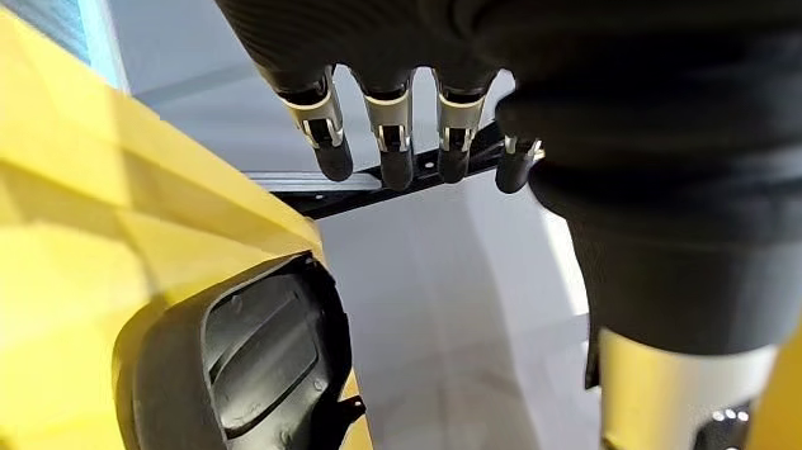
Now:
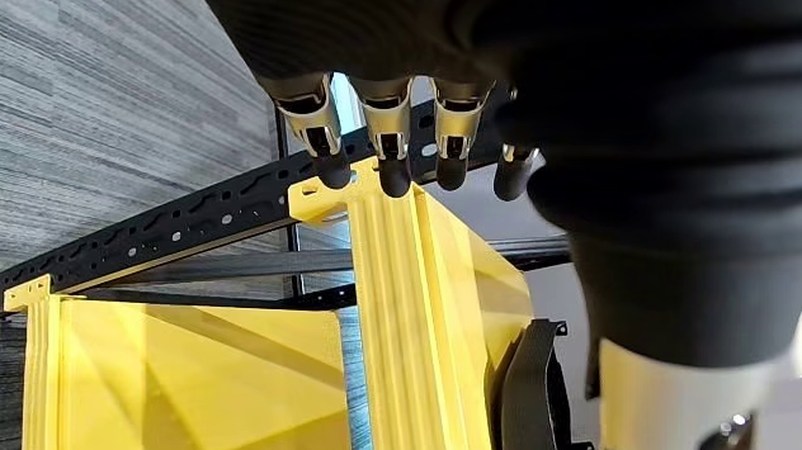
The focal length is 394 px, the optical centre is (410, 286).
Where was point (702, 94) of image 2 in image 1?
on the gripper
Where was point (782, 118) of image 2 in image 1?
on the gripper
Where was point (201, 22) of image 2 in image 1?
out of view
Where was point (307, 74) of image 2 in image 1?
on the gripper
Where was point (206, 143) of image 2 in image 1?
out of view
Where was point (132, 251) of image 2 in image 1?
out of view
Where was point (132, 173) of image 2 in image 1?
out of view
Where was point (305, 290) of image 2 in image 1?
hidden
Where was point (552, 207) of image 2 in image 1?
on the gripper
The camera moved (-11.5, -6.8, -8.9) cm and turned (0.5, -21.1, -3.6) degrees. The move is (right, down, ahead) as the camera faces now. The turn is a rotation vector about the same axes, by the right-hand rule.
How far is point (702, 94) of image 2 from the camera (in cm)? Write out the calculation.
Same point in image 1: it moves with the camera, so can't triangulate
Depth: about 4.4 cm
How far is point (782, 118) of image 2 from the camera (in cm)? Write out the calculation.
Same point in image 1: it moves with the camera, so can't triangulate
Depth: about 4.3 cm
